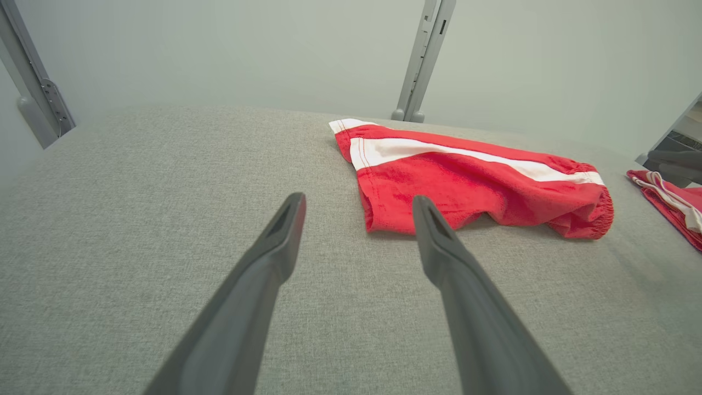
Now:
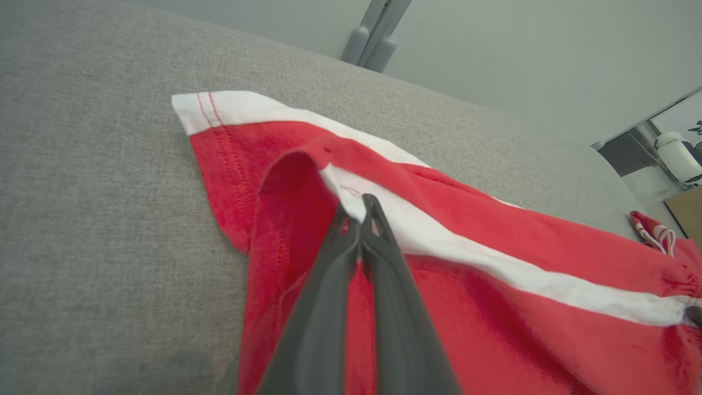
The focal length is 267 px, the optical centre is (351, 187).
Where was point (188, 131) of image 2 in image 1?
[335, 133]
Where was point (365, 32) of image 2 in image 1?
[401, 112]
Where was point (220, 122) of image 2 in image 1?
[344, 128]
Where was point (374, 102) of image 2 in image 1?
[405, 128]
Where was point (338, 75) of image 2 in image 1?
[385, 122]
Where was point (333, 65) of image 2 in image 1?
[381, 119]
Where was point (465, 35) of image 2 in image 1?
[473, 97]
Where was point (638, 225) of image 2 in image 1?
[634, 178]
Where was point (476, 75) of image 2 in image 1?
[494, 122]
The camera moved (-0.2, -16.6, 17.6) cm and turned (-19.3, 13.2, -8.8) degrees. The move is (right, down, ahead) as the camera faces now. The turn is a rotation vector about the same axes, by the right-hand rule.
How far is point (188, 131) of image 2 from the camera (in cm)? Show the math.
Match in image 1: (335, 133)
Lens distortion: small
Corrected for the turn = (335, 133) rotated by (19.3, -13.2, 8.8) degrees = (282, 16)
Parallax in y = 16 - 131 = -115 px
Pixels from centre = 16 - 187 = -171 px
Depth = (focal length * move down - pixels from centre * move ahead) / parallax = (267 * (-16.6) - (-171) * 17.6) / (-115) = (-4432.2 - (-3009.6)) / (-115) = -1422.6 / (-115) = 12.4 cm
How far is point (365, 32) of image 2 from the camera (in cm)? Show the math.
Match in image 1: (401, 112)
Lens distortion: small
Corrected for the turn = (401, 112) rotated by (19.3, -13.2, 8.8) degrees = (362, 9)
Parallax in y = 9 - 32 = -23 px
Pixels from centre = 9 - 187 = -178 px
Depth = (focal length * move down - pixels from centre * move ahead) / parallax = (267 * (-16.6) - (-178) * 17.6) / (-23) = (-4432.2 - (-3132.8)) / (-23) = -1299.4 / (-23) = 56.5 cm
